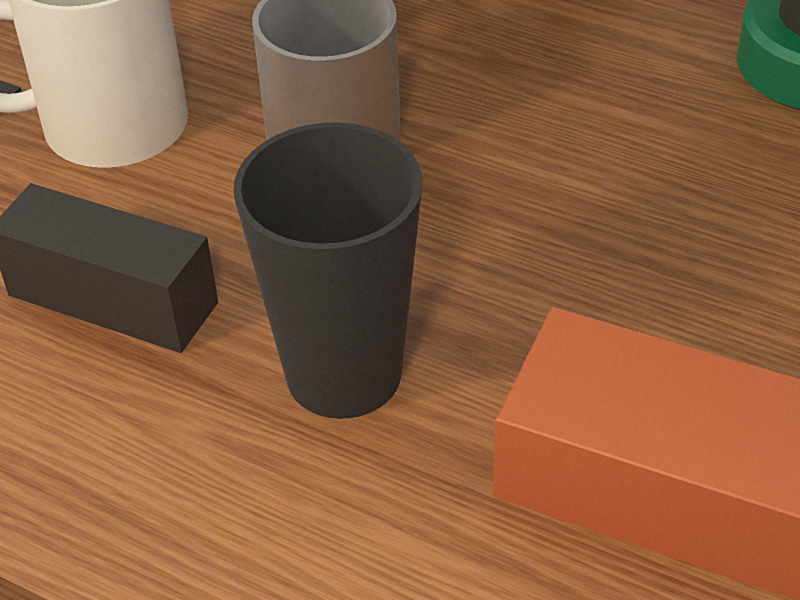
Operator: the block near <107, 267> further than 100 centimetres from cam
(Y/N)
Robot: N
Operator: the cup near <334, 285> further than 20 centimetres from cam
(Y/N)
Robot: Y
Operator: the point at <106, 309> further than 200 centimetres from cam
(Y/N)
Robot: N
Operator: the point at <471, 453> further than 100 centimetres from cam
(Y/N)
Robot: N
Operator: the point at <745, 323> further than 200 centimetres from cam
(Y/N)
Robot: N
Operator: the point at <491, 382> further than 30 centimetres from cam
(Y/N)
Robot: Y
